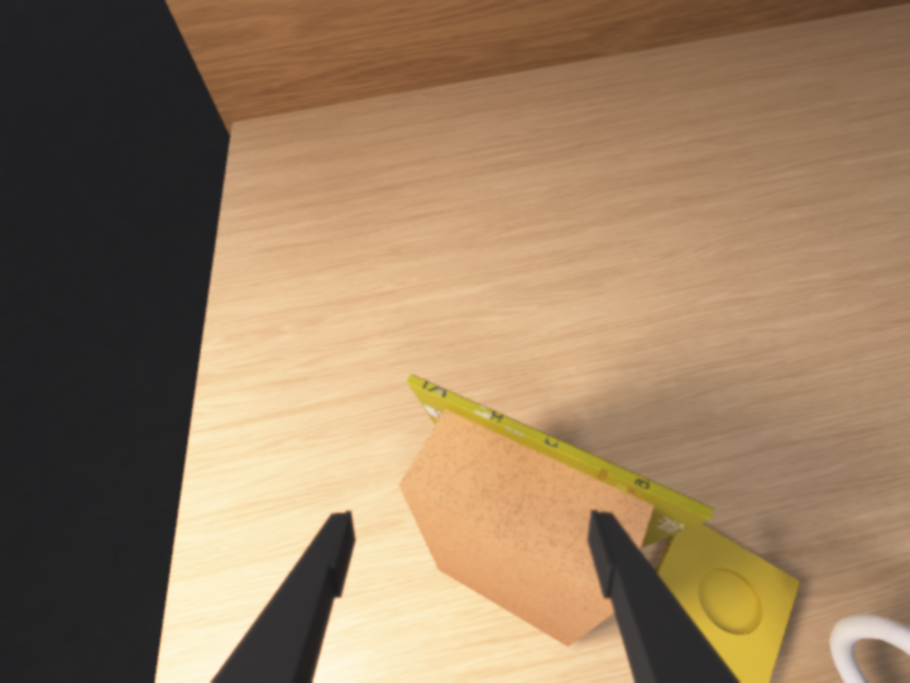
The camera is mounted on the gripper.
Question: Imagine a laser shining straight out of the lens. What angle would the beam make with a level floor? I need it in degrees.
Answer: ~53 degrees

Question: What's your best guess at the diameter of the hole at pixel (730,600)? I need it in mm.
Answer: ~35 mm

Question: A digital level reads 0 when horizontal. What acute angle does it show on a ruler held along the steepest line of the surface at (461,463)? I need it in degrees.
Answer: ~0 degrees

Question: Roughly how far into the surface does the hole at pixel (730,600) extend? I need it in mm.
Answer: ~5 mm

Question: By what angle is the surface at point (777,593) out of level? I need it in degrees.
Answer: ~0 degrees

